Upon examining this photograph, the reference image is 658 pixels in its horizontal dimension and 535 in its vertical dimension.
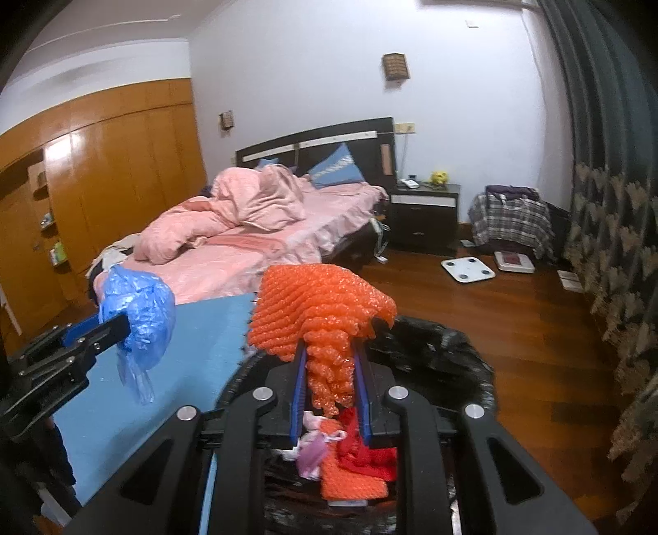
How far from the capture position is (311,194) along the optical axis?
1.773 meters

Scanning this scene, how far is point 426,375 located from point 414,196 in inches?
59.87

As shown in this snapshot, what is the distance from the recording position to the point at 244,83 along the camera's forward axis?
216.4 centimetres

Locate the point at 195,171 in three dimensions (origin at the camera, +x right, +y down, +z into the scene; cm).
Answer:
(-195.2, -160.2, 309.3)

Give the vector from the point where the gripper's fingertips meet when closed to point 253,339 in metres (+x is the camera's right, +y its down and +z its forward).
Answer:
(-0.054, 0.005, 0.041)

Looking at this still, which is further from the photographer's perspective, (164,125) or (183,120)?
(183,120)

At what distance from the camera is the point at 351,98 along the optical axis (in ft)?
5.816

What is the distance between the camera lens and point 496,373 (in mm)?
783

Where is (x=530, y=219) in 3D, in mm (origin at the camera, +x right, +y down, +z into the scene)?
(1375, -418, 1285)

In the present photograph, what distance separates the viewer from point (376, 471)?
0.902ft

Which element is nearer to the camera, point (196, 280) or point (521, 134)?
point (196, 280)

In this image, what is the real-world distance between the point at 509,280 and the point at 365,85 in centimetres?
186.8

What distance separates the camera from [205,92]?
98.44 inches

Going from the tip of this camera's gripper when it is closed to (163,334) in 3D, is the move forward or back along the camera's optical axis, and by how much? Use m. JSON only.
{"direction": "forward", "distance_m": 0.021}

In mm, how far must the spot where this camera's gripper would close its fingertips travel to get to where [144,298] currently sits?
141

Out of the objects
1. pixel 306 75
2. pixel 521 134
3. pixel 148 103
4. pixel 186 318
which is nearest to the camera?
pixel 186 318

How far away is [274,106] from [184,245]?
1969mm

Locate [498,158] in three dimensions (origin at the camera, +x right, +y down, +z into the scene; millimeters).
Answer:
(1269, -916, 1413)

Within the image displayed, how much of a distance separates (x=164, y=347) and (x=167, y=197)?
358.2 centimetres

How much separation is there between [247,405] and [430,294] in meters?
1.383

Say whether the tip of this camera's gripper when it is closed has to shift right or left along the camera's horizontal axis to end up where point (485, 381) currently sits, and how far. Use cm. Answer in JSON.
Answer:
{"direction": "right", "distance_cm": 17.8}

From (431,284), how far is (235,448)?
1491mm

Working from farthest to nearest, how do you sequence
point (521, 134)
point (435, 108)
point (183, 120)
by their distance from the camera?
point (183, 120) → point (435, 108) → point (521, 134)

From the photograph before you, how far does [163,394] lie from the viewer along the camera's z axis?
31.5cm

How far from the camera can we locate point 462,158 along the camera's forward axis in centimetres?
157.4

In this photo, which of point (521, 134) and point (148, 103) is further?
point (148, 103)

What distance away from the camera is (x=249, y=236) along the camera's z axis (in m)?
1.164
